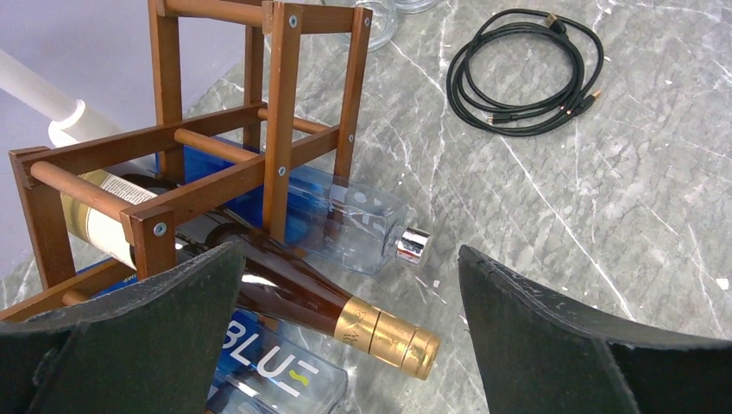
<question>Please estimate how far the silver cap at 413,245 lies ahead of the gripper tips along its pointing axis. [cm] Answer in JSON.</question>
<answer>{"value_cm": 9.2}</answer>
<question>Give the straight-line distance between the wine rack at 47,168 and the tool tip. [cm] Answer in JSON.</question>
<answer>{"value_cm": 21.5}</answer>
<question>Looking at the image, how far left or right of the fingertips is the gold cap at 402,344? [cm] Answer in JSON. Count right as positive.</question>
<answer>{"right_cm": 2.9}</answer>
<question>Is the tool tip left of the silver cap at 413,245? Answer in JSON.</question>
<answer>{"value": true}</answer>
